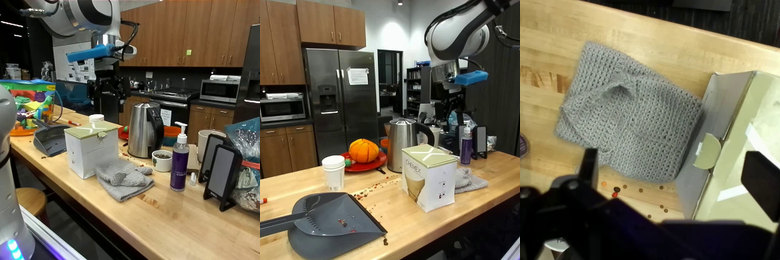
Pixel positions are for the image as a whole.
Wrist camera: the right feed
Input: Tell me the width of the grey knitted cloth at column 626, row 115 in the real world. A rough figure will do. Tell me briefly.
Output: 18 cm wide.
